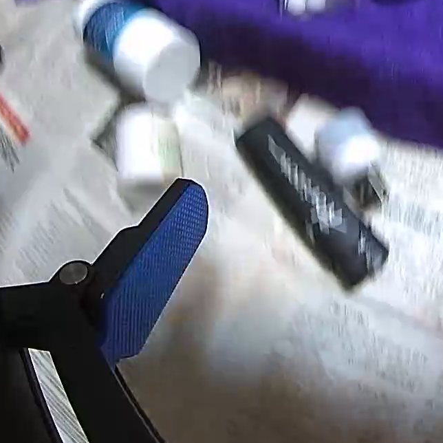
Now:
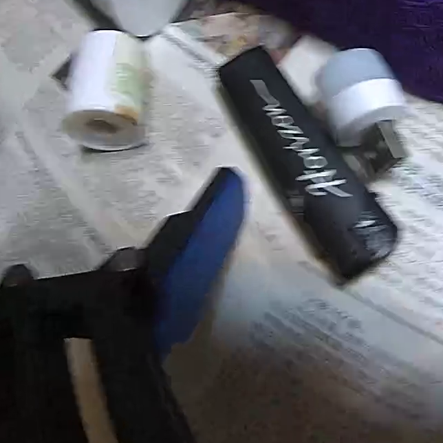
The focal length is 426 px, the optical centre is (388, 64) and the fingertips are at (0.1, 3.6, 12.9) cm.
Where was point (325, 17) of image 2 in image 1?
[316, 79]
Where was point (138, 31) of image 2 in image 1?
[164, 103]
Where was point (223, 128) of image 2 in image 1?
[246, 180]
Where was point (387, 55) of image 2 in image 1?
[368, 111]
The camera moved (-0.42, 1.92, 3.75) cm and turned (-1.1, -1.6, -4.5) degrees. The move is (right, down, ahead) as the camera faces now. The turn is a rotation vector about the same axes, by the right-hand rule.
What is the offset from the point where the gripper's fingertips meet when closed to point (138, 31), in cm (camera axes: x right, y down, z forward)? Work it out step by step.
In image 1: (164, 103)
Lens distortion: too large to triangulate
Estimated depth ~ 14.1 cm
Right of the camera ~ -9.5 cm
Down from the camera ~ -1.2 cm
Offset = (right, down, depth) - fingertips = (-9.5, -1.2, 14.1) - (0.1, 3.6, 12.9) = (-9.6, -4.8, 1.2) cm
Would the fingertips close on that exact spot? no
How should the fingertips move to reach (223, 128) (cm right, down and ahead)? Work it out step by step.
In image 1: (246, 180)
Lens distortion: too large to triangulate
Estimated depth ~ 13.0 cm
Right of the camera ~ -5.4 cm
Down from the camera ~ 2.1 cm
Offset = (right, down, depth) - fingertips = (-5.4, 2.1, 13.0) - (0.1, 3.6, 12.9) = (-5.5, -1.5, 0.1) cm
Would the fingertips close on that exact spot? no
